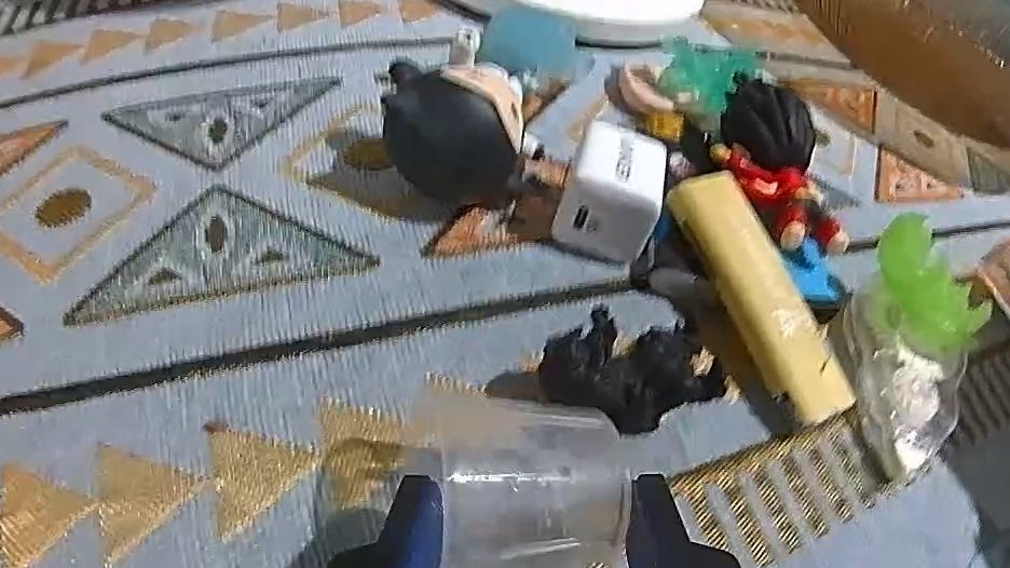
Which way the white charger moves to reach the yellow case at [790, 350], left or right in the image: right.
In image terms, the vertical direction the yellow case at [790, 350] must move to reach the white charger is up.
